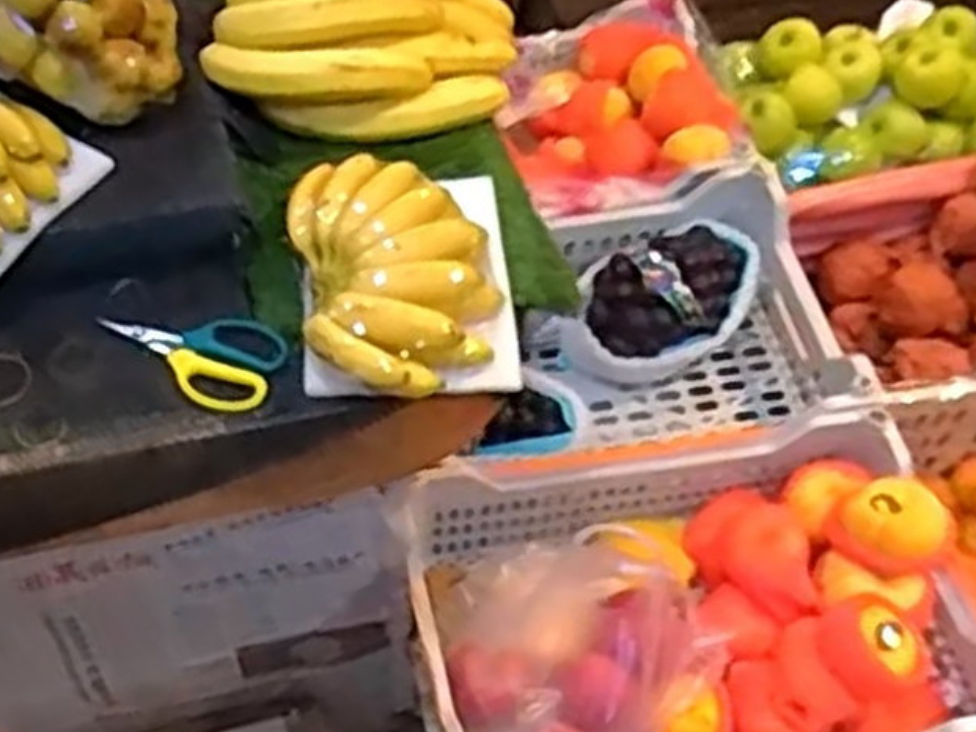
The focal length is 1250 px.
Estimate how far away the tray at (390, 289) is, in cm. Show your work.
Edges: (402, 160), (402, 398)
Physical span ≈ 16.7 cm
Span in the image = 398 − 160 = 238 px
Depth = focal length × physical span ÷ span in the image = 1250 × 16.7 ÷ 238 = 87.7 cm
